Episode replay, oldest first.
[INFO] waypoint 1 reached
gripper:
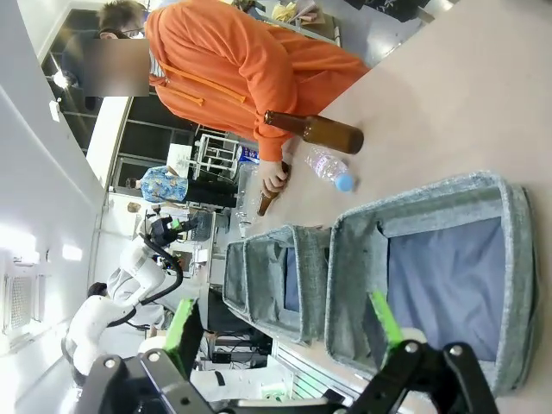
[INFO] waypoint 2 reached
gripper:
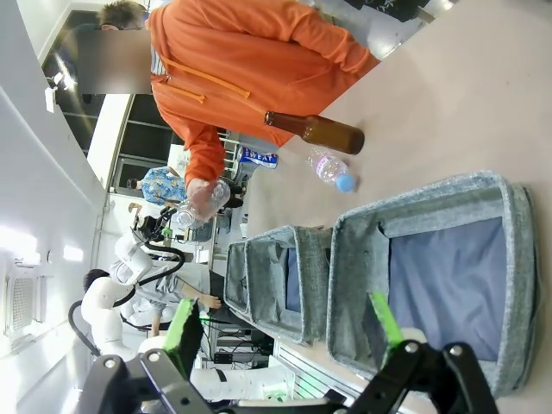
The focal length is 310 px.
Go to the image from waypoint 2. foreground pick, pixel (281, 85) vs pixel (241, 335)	Pixel (281, 85)
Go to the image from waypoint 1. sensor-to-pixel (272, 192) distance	1.0 m
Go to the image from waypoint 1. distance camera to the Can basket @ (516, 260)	0.2 m
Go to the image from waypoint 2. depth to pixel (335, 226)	0.5 m
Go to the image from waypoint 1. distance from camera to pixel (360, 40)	2.0 m
